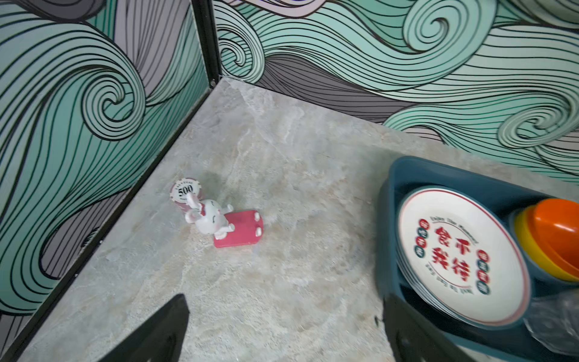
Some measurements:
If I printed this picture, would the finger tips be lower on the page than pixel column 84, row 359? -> no
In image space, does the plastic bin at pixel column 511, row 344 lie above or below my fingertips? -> below
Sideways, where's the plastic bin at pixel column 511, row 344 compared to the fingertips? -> right: 32.7 centimetres
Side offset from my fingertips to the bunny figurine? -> left: 9.3 centimetres
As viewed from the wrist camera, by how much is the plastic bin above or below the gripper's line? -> down: 23.1 centimetres
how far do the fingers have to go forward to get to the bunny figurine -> about 14.5 centimetres
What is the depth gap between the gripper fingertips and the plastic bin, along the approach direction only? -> about 9.9 centimetres
